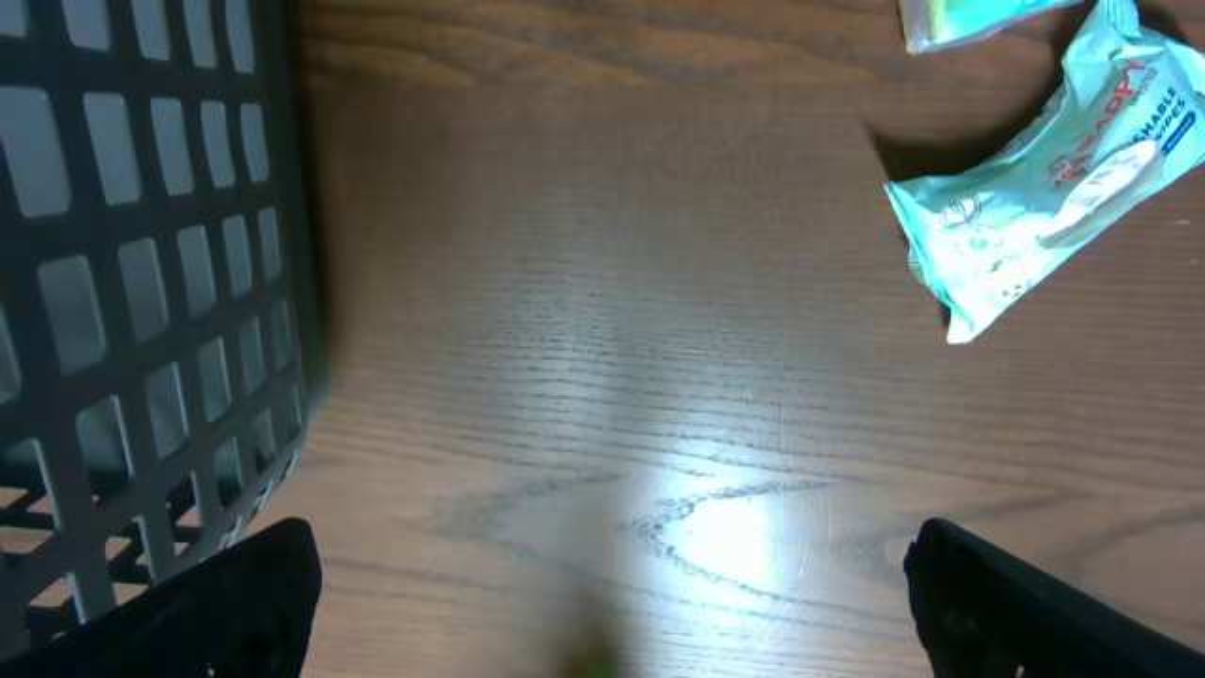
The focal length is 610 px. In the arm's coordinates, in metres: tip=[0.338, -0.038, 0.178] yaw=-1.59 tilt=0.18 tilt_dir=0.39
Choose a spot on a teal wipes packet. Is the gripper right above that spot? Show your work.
Teal wipes packet: pixel (998, 223)
Going straight down, the gripper lands at: (636, 294)
Offset right in the image ≈ 0.128 m
Offset up in the image ≈ 0.039 m
Image right, in the arm's axes = (cos(yaw), sin(yaw)) = (cos(-1.59), sin(-1.59)) = (-0.019, -1.000)
Image up, in the arm's axes = (-sin(yaw), cos(yaw)) = (1.000, -0.019)
Move = offset right · image right + offset up · image up = 0.128 · (-0.019, -1.000) + 0.039 · (1.000, -0.019) = (0.037, -0.129) m
Goal = tip + move = (0.338, -0.038) + (0.037, -0.129) = (0.375, -0.167) m
Distance to move = √(0.037² + (-0.129)²) = 0.134 m
Lined up (within 0.02 m)? 0.134 ≥ 0.02, so no
